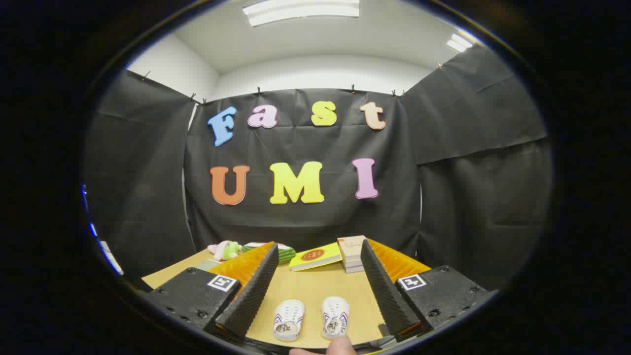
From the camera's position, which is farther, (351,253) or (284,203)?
(284,203)

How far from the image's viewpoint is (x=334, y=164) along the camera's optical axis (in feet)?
3.711

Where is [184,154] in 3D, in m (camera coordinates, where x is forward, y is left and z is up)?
(1.045, 1.214, 0.300)

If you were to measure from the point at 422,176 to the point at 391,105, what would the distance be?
0.772m

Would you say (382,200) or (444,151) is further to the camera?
(382,200)

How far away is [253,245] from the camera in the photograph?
74.3cm

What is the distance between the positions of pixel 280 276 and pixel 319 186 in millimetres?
698

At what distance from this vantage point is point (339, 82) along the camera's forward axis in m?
1.406

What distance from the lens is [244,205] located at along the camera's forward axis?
1049 millimetres

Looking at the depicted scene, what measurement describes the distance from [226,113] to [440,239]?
2.101 metres

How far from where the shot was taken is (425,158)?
3.296 ft

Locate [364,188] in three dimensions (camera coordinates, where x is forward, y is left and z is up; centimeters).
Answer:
(110.3, -31.0, -3.9)

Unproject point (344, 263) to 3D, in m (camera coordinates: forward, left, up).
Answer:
(0.684, -0.116, -0.439)

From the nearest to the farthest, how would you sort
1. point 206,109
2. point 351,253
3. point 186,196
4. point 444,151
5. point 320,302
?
point 320,302
point 351,253
point 444,151
point 186,196
point 206,109

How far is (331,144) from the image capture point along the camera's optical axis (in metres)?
1.160

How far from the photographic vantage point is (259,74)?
1.532 metres

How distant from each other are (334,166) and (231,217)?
85.6 centimetres

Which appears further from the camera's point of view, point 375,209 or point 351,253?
point 375,209

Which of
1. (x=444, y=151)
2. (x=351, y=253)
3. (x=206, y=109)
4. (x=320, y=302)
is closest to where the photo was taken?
(x=320, y=302)

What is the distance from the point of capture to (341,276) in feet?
2.093

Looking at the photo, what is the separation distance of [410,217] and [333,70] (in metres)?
1.949

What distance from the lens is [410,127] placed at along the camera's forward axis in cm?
113.8

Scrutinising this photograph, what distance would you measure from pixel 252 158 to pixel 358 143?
31.61 inches
